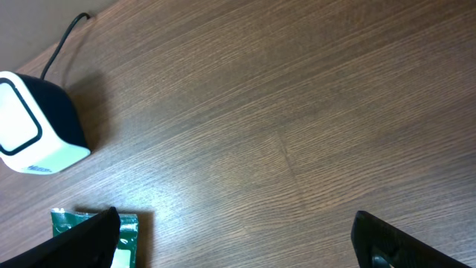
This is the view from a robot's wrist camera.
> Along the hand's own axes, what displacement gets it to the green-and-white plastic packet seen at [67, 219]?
23.1 centimeters left, 17.1 centimeters down, 17.5 centimeters forward.
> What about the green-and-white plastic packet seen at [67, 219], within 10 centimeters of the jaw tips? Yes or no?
No.
